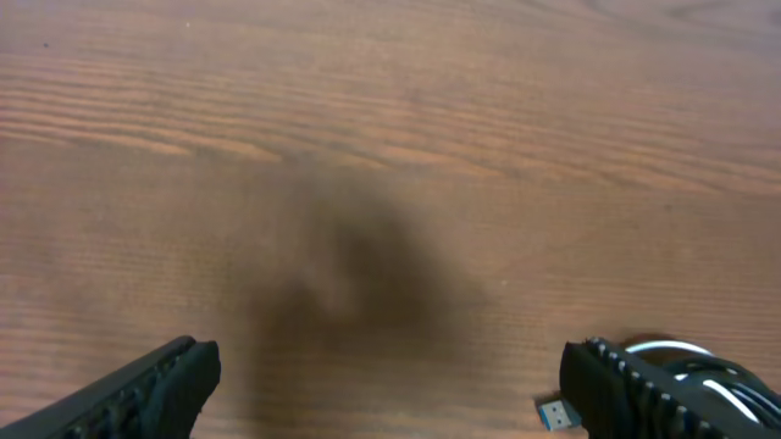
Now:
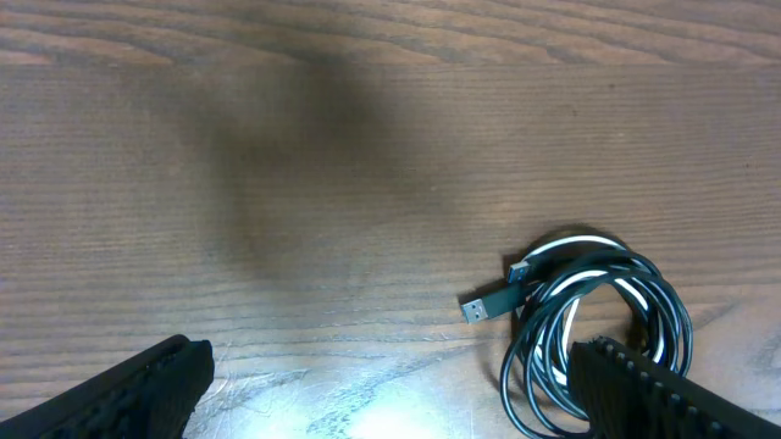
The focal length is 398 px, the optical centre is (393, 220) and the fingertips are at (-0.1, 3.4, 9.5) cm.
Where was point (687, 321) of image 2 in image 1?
out of view
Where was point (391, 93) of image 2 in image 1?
[462, 197]
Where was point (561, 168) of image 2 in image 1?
[632, 277]
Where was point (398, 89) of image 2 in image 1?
[469, 195]
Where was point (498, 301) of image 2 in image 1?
[574, 413]
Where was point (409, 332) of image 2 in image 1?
[480, 434]
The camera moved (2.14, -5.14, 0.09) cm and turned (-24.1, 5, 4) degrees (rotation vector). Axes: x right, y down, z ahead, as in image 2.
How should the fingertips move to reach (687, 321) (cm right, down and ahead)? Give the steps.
Same point in image 1: out of view, so can't triangulate
Depth ≈ 24.5 cm
Right of the camera ≈ 18.4 cm
Down from the camera ≈ 6.3 cm
From the fingertips = (right, down, depth) - fingertips = (18.4, 6.3, 24.5) - (-0.1, 3.4, 9.5) = (18.5, 2.9, 15.0) cm
Would the fingertips close on that exact spot? no
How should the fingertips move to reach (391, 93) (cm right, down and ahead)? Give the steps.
Same point in image 1: (462, 197)
Lens distortion: small
Without the rotation = (462, 197) rotated by (24.1, -5, -4) degrees = (424, 11)
Disparity in y = 11 - 93 = -82 px
Pixels from centre = 11 - 220 = -209 px
Depth = (focal length × move down - pixels from centre × move ahead) / disparity = (398 × (-5.14) - (-209) × 0.09) / (-82) = (-2045.72 - (-18.81)) / (-82) = -2026.91 / (-82) = 24.7 cm
Right of the camera = (x - centre x) × depth / focal length = (391 - 393) × 24.7 / 398 = -0.1 cm
Down from the camera = (y - centre y) × depth / focal length = (93 - 220) × 24.7 / 398 = -7.9 cm
From the fingertips = (right, down, depth) - fingertips = (-0.1, -7.9, 24.7) - (-0.1, 3.4, 9.5) = (0.0, -11.3, 15.2) cm
Would the fingertips close on that exact spot? no
